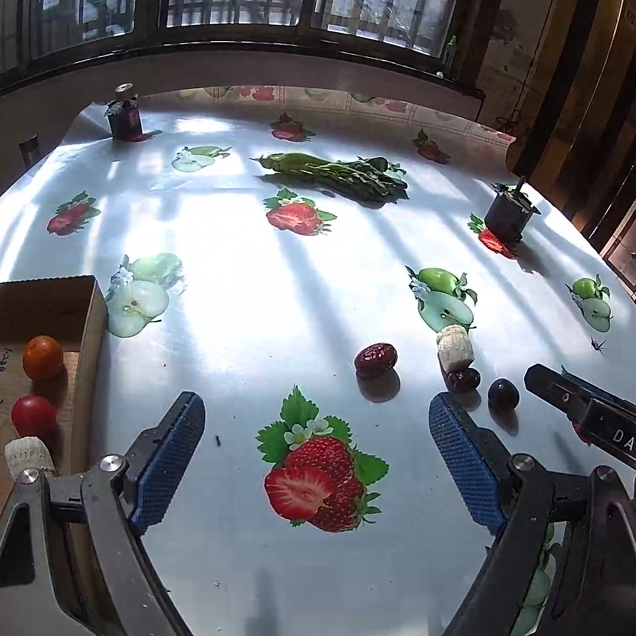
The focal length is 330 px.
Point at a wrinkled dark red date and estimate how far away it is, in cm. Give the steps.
Position in the image: (378, 358)
Opposite edges: (356, 370), (396, 350)
Apparent size = √((396 - 356)² + (370 - 350)²) = 45 px
True size ≈ 3.1 cm
Depth = focal length × true size / apparent size = 330 × 3.1 / 45 = 22.7 cm
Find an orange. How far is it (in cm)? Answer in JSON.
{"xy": [44, 354], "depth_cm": 15.6}
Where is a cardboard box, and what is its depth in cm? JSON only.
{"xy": [68, 310], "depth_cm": 19.9}
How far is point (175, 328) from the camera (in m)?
0.22
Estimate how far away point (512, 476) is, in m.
0.06
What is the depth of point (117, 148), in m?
0.41
